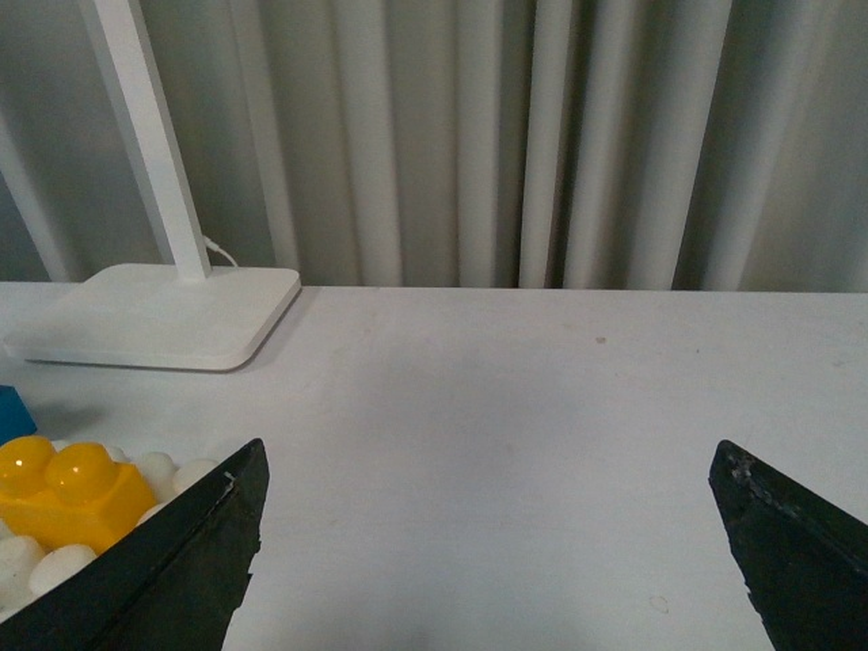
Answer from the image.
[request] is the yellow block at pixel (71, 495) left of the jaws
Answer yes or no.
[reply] yes
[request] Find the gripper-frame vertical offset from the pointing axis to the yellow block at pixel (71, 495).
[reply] down by 10.7cm
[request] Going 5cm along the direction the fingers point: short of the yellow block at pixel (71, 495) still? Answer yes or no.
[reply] yes
